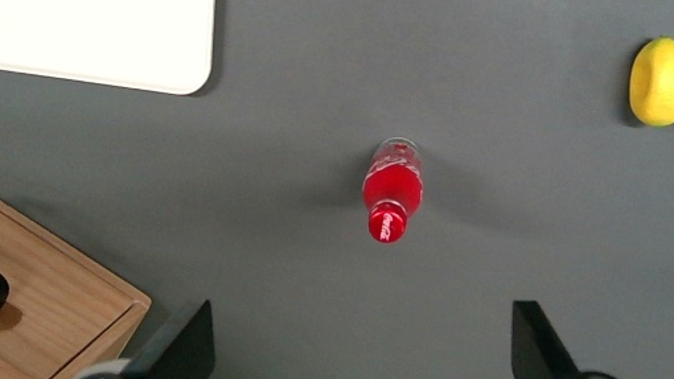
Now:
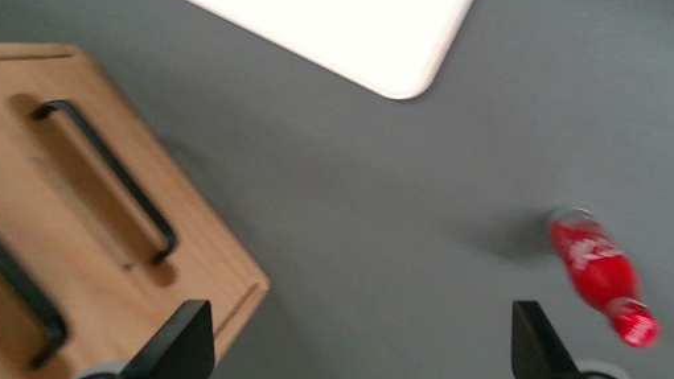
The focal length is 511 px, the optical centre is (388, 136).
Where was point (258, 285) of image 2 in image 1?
[134, 306]
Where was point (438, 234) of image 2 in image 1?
[280, 205]
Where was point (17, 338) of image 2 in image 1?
out of view
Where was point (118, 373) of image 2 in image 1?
on the gripper
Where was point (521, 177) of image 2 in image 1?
[331, 126]
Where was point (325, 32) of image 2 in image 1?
[108, 54]
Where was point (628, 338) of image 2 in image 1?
[380, 235]
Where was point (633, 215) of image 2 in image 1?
[446, 127]
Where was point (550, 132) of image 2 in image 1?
[339, 76]
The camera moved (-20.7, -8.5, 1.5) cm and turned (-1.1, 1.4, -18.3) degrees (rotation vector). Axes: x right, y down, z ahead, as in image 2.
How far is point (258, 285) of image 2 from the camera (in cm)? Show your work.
In image 1: (134, 306)
Lens distortion: small
With the camera's turn undone = (134, 306) rotated by (1.1, -1.4, 18.3) degrees = (80, 207)
Disparity in x = 80 - 258 = -178 px
Pixels from centre = 80 - 388 = -308 px
Depth = (focal length * move right - pixels from centre * move ahead) / disparity = (511 * (-20.7) - (-308) * 1.5) / (-178) = (-10577.7 - (-462)) / (-178) = -10115.7 / (-178) = 56.8 cm
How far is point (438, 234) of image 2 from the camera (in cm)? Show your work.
In image 1: (280, 205)
Lens distortion: small
With the camera's turn undone = (280, 205) rotated by (1.1, -1.4, 18.3) degrees = (253, 156)
Disparity in x = 253 - 438 = -185 px
Pixels from centre = 253 - 388 = -135 px
Depth = (focal length * move right - pixels from centre * move ahead) / disparity = (511 * (-20.7) - (-135) * 1.5) / (-185) = (-10577.7 - (-202.5)) / (-185) = -10375.2 / (-185) = 56.1 cm
